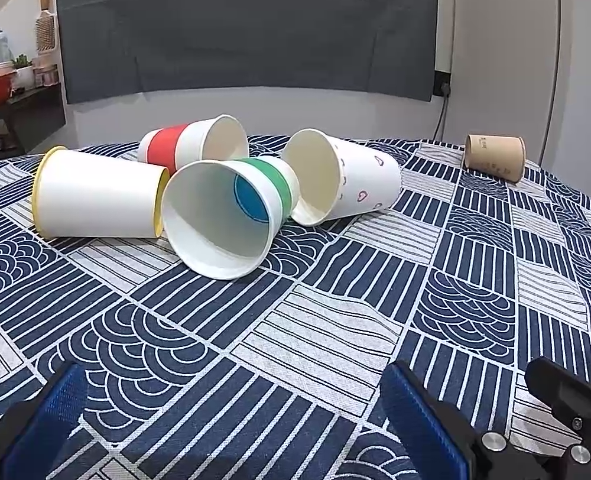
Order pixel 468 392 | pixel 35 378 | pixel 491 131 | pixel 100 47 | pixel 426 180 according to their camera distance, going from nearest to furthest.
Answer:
pixel 35 378
pixel 468 392
pixel 426 180
pixel 100 47
pixel 491 131

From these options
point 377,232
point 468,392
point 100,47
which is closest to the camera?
point 468,392

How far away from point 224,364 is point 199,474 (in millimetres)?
59

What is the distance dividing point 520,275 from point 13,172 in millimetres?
581

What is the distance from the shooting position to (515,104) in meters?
0.832

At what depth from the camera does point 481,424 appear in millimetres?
144

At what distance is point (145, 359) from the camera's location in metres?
0.160

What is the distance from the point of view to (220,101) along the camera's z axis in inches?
38.80

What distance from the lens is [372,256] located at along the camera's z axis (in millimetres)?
263

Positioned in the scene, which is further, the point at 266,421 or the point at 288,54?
the point at 288,54

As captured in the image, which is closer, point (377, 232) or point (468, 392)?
point (468, 392)

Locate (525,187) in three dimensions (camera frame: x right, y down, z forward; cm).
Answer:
(35.8, -8.4, 47.6)

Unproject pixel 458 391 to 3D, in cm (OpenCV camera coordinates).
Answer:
(8.7, 7.4, 16.2)

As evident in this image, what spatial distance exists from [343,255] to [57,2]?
1.071m

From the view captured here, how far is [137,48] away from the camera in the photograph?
84.6 cm

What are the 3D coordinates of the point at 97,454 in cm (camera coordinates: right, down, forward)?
(-7.6, 8.7, 11.1)

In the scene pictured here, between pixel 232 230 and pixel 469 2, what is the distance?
1184 millimetres

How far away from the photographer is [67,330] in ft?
0.545

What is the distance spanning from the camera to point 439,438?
76 mm

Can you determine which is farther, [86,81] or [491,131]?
[491,131]

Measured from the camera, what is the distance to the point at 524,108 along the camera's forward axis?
0.801m

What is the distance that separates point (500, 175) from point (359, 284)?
15.09 inches

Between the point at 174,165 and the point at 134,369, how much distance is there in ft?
0.637
